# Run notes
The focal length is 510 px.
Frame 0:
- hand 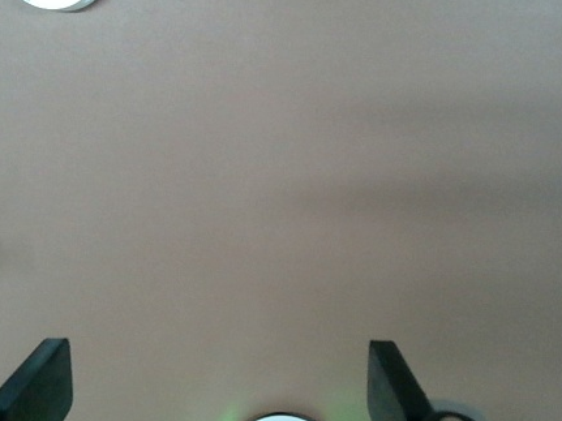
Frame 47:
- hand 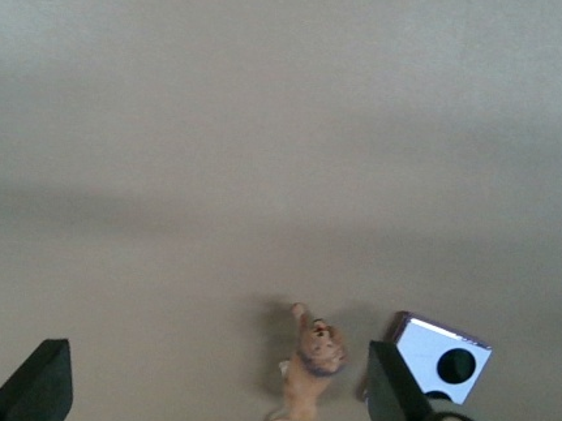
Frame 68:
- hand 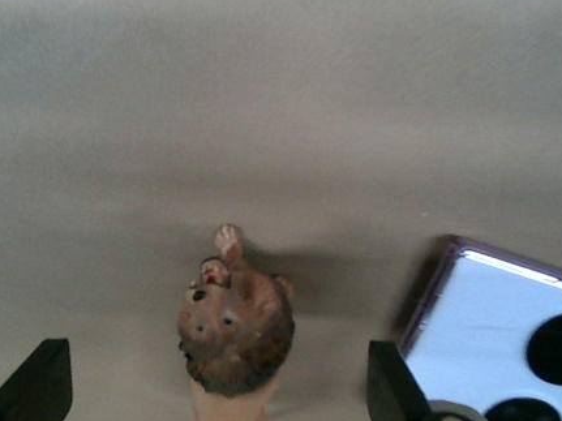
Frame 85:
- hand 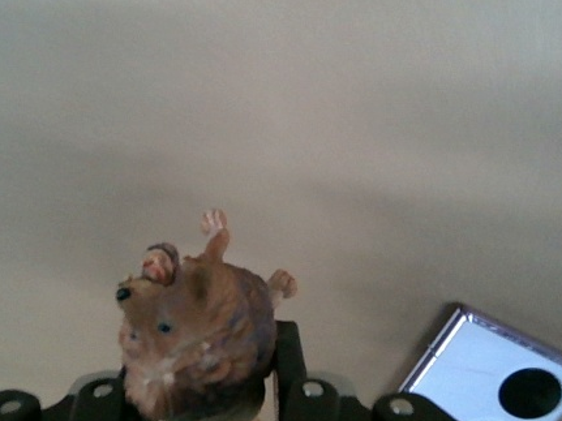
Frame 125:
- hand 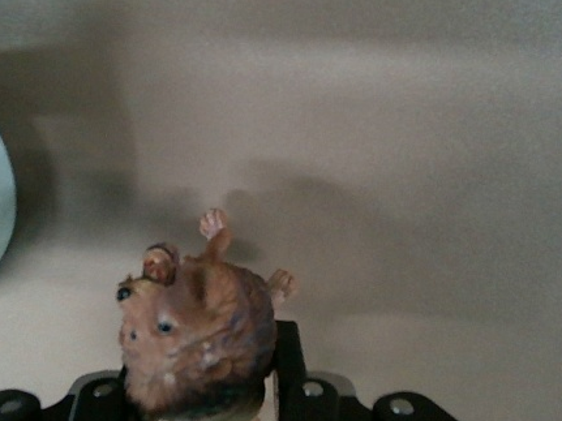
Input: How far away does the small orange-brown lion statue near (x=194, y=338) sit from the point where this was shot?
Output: 0.105 m
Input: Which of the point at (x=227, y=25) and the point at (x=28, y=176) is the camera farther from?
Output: the point at (x=28, y=176)
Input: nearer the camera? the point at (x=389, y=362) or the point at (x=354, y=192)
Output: the point at (x=354, y=192)
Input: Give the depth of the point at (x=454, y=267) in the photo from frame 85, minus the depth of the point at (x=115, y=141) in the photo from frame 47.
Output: -0.090 m
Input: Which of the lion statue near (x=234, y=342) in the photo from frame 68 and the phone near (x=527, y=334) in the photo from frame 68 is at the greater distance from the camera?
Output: the phone
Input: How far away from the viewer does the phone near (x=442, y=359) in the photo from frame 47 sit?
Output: 0.409 m
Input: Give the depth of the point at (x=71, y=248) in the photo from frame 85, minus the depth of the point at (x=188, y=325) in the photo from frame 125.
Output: 0.171 m
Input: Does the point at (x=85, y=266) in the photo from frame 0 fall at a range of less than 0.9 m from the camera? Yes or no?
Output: yes
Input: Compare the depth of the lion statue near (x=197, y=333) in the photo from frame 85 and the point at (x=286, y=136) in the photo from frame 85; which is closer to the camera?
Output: the lion statue near (x=197, y=333) in the photo from frame 85
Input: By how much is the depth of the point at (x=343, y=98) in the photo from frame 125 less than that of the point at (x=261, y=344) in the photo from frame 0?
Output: 0.539 m
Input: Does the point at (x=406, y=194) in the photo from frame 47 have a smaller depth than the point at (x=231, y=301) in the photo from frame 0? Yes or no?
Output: yes
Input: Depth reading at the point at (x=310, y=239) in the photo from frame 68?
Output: 0.194 m
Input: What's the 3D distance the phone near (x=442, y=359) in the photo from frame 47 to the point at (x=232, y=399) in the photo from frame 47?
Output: 0.170 m
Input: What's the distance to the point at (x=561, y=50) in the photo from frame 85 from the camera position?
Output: 0.224 m
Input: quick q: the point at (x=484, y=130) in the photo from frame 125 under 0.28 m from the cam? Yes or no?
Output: yes
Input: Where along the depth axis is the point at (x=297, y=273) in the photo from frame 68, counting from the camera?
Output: 0.200 m
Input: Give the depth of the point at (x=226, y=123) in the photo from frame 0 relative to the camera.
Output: 0.605 m
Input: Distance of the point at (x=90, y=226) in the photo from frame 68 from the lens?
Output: 0.198 m
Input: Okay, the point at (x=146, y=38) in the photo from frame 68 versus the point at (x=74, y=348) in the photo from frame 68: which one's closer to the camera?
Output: the point at (x=146, y=38) in the photo from frame 68
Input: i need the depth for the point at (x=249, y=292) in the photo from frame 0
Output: 0.679 m
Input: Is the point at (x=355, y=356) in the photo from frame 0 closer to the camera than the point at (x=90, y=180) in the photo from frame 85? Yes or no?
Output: no
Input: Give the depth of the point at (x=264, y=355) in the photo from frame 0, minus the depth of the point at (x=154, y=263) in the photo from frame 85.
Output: 0.603 m
